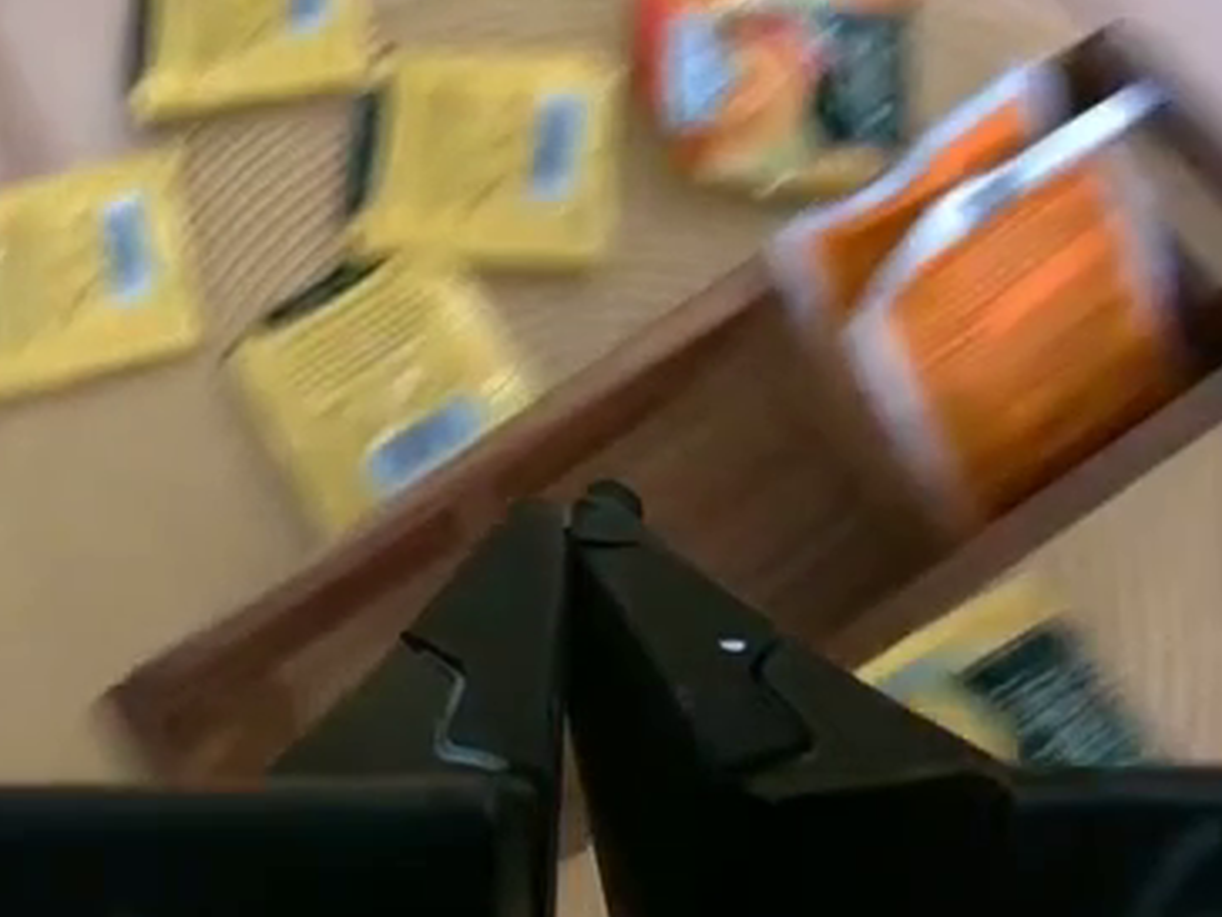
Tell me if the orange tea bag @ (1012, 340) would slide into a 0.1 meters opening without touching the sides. Yes
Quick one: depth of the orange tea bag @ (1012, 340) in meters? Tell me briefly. Roughly 0.222 meters.
